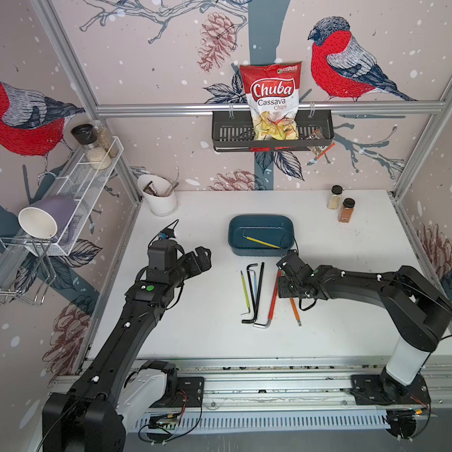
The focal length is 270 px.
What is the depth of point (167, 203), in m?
1.122
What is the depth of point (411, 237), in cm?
113.5
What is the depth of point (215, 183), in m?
1.239
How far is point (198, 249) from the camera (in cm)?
74.8
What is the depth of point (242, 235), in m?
1.087
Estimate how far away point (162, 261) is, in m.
0.611
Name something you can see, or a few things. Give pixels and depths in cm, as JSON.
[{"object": "long black hex key", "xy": [262, 264], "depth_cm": 100.2}, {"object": "yellow sleeved hex key", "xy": [242, 231], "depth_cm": 109.2}, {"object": "teal plastic storage box", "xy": [254, 235], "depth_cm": 111.2}, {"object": "pale spice jar", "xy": [334, 202], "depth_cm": 115.9}, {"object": "green sleeved hex key", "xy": [245, 289], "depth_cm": 94.6}, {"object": "white utensil holder cup", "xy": [162, 200], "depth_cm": 112.2}]
